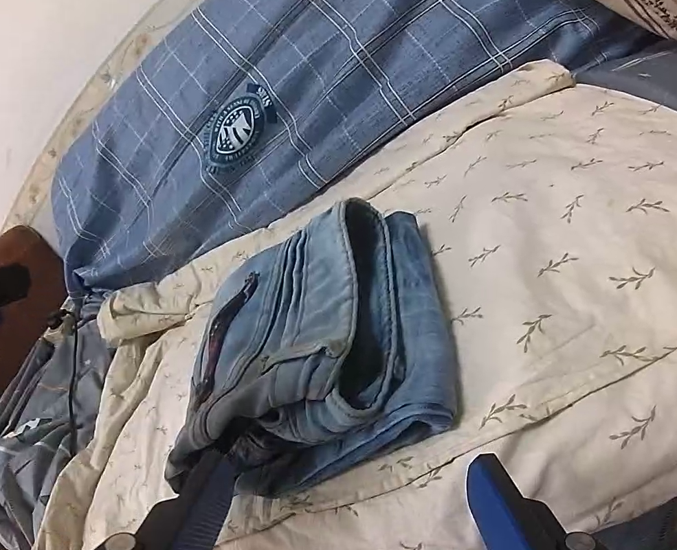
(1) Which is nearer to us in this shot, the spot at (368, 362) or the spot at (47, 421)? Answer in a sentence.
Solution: I'd say the spot at (368, 362).
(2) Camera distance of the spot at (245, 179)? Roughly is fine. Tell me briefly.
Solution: About 67 cm.
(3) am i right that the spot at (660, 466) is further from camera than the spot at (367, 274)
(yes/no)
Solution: no
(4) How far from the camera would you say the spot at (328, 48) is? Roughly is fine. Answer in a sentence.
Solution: The depth is 58 cm.
